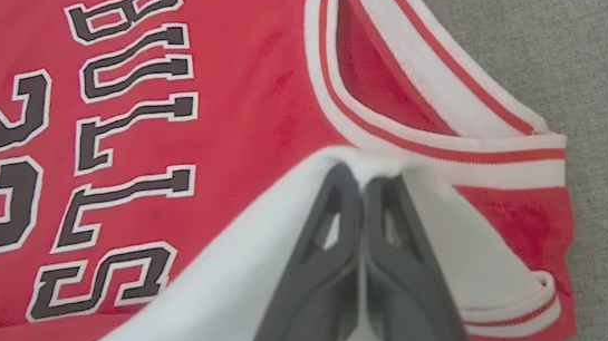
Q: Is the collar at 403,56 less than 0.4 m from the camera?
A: yes
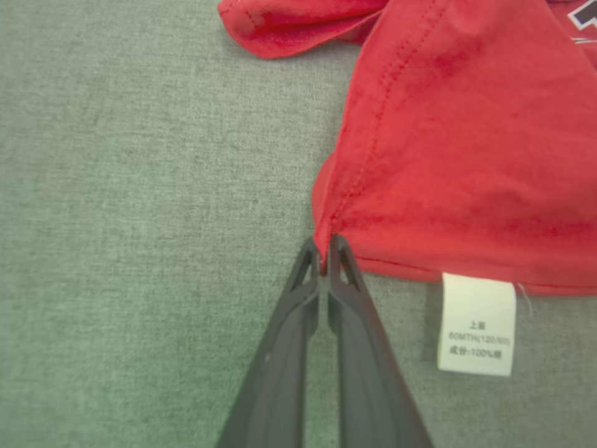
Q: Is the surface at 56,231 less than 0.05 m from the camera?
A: no
